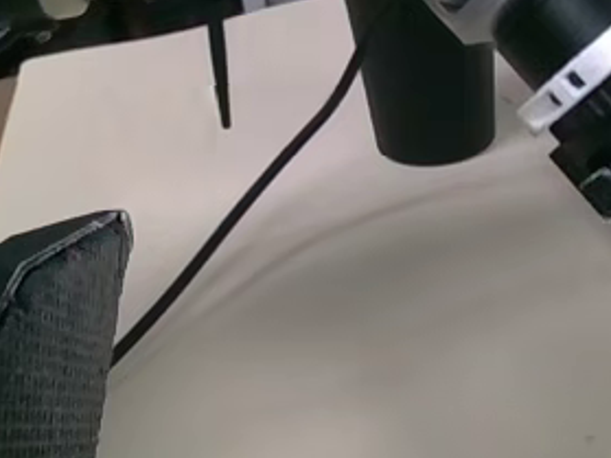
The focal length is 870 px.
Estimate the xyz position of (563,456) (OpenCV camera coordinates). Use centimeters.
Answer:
(7.6, 6.7, 25.3)

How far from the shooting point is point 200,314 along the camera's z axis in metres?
0.355

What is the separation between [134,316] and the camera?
1.184ft

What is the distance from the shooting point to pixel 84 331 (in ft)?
0.290

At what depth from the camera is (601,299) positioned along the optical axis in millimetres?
309

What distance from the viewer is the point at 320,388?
30.1 cm

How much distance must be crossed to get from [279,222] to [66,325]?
1.056ft

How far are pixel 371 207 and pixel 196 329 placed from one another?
105 mm

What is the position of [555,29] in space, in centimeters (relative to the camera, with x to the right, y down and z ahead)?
(7.9, -6.3, 26.6)

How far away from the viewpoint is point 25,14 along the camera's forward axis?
9.61 inches

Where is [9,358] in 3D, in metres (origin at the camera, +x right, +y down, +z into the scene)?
(-0.024, 0.010, 0.071)

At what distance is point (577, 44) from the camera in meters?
0.263

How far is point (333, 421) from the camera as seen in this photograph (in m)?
0.286

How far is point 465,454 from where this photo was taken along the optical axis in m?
0.262

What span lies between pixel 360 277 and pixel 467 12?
4.71 inches
